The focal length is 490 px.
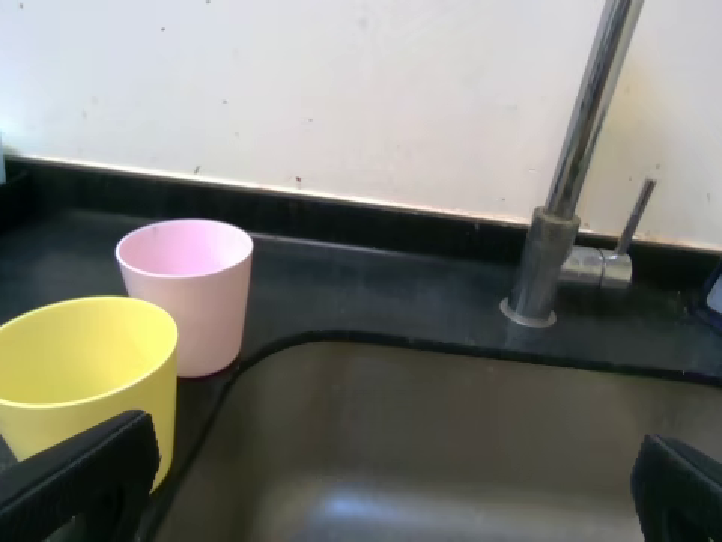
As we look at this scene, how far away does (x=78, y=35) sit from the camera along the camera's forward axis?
0.418 m

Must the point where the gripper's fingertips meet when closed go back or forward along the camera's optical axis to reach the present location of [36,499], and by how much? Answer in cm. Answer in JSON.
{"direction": "back", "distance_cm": 2.8}

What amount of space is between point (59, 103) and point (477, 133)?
362mm

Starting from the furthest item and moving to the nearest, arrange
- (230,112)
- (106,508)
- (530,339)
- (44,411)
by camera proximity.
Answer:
(230,112), (530,339), (44,411), (106,508)

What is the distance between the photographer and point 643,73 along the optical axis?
0.374m

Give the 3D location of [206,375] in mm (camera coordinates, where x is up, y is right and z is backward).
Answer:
(-62, -90, -297)

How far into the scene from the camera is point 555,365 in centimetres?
32.4

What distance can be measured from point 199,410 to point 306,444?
6.1 centimetres

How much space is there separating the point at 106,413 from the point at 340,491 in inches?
4.75

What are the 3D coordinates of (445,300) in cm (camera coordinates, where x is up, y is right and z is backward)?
(-2.3, 6.7, -38.3)

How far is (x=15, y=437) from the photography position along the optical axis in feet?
0.640

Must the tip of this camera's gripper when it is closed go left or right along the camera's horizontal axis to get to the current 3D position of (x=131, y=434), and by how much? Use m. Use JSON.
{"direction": "left", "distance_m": 0.049}

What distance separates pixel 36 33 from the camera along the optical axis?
42.2 cm

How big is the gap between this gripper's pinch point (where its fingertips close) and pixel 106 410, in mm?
143

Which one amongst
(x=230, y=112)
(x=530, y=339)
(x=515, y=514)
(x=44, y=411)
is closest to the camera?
(x=44, y=411)

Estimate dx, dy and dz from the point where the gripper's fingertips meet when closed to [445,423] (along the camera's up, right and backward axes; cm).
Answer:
(-6.2, 4.4, -19.4)

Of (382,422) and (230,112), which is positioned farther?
(230,112)

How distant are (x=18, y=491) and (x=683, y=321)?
0.438 m

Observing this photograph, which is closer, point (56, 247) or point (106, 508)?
point (106, 508)

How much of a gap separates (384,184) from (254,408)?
23.2 centimetres

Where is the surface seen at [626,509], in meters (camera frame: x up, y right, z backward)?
(-0.126, 0.140, -0.245)

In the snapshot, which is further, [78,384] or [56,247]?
[56,247]

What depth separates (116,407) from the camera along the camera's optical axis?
7.69 inches

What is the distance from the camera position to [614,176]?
0.412 meters

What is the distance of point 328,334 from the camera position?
0.336 meters

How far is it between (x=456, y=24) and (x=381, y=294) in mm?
218

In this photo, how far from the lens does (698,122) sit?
384mm
